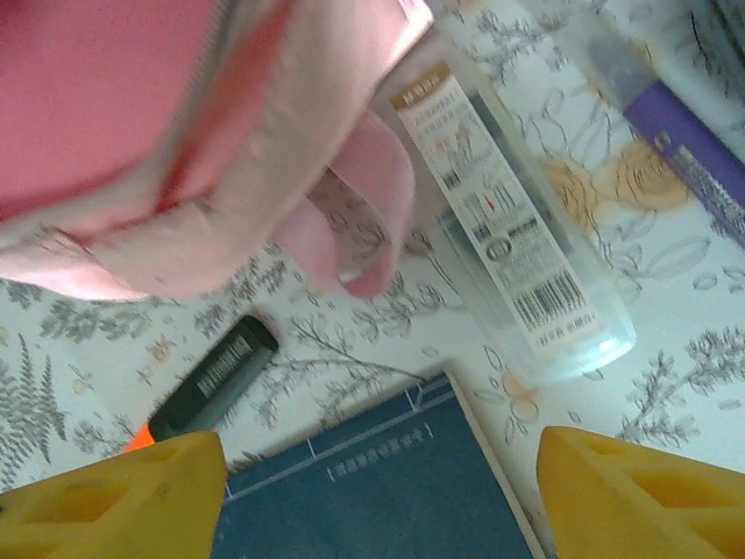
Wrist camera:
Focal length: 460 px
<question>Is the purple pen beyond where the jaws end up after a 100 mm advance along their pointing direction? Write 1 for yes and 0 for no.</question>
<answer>0</answer>
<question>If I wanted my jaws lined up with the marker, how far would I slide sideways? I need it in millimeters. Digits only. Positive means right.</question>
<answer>-75</answer>
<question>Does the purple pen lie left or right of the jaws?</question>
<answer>right</answer>
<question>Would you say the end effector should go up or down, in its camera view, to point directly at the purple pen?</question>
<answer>up</answer>
